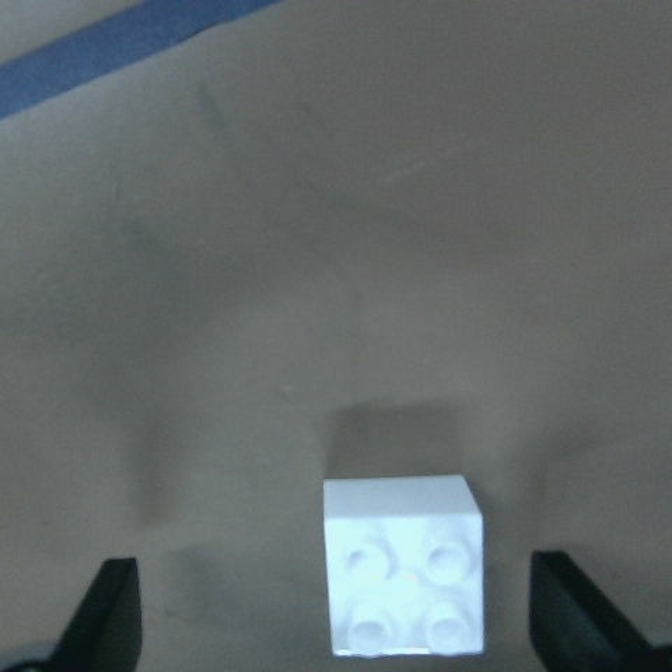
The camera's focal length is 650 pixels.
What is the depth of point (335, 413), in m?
0.146
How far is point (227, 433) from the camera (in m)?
0.149
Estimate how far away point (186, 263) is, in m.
0.141
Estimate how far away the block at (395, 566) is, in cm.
13.2
